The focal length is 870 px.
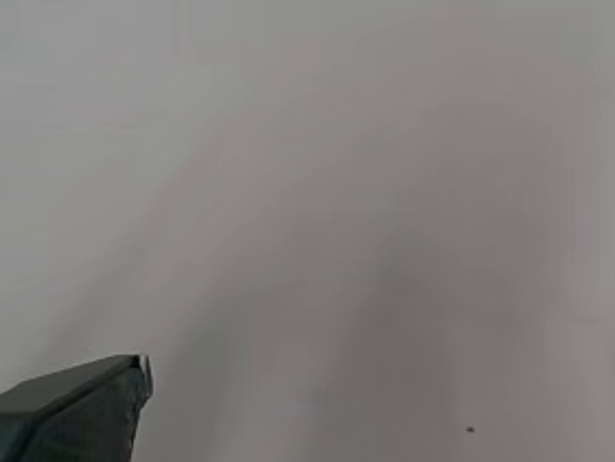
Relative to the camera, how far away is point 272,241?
0.169 m

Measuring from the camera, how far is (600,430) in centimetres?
13.9

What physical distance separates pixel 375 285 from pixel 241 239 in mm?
27

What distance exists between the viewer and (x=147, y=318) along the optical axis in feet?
0.502

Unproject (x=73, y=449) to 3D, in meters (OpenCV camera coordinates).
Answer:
(-0.021, 0.020, 0.081)

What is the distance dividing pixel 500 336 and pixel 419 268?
2.1 cm

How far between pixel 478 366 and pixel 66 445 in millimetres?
87

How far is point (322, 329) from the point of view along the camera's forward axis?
0.154 meters

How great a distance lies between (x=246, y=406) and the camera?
0.141 metres

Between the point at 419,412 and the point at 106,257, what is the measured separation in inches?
2.52

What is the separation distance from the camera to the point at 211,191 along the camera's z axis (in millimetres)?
177

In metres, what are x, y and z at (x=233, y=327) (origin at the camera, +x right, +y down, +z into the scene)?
(-0.013, 0.017, 0.153)

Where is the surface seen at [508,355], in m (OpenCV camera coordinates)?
(0.036, 0.022, 0.151)

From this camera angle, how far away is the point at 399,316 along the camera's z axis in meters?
0.156

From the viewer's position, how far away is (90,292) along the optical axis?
6.15 inches

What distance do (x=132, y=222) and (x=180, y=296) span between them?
0.069ft

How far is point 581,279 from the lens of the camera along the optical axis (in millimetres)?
164
